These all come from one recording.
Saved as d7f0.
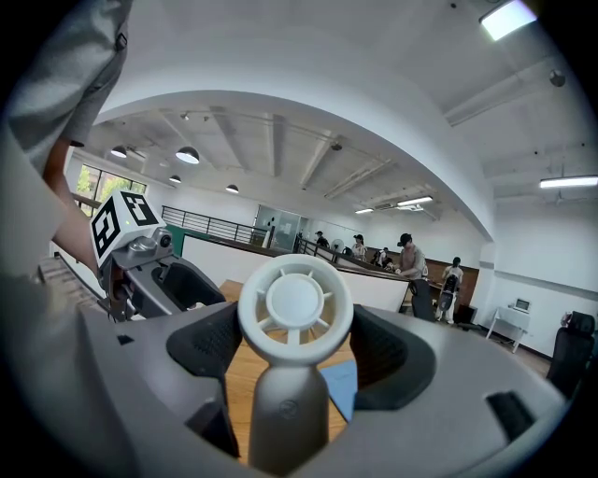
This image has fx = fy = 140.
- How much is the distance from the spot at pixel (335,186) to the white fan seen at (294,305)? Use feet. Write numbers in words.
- twenty feet
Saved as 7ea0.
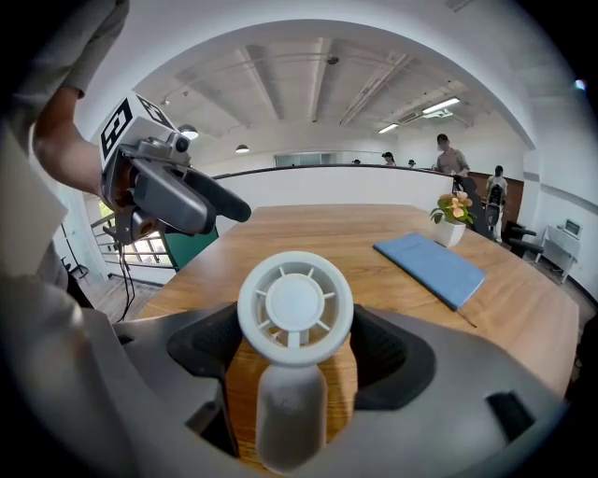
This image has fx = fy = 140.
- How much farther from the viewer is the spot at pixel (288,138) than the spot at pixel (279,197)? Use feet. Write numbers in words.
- fourteen feet
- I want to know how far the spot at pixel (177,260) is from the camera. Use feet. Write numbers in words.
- four feet
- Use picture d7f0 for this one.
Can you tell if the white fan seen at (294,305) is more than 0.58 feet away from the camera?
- no
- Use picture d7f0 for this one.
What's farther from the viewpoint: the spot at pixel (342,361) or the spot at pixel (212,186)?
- the spot at pixel (212,186)
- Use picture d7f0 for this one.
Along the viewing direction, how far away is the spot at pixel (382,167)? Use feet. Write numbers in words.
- ten feet
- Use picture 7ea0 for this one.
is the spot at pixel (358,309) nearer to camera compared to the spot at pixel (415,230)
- yes
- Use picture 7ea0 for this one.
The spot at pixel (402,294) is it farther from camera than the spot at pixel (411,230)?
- no
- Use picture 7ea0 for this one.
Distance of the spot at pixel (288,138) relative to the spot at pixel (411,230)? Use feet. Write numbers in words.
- twenty-one feet
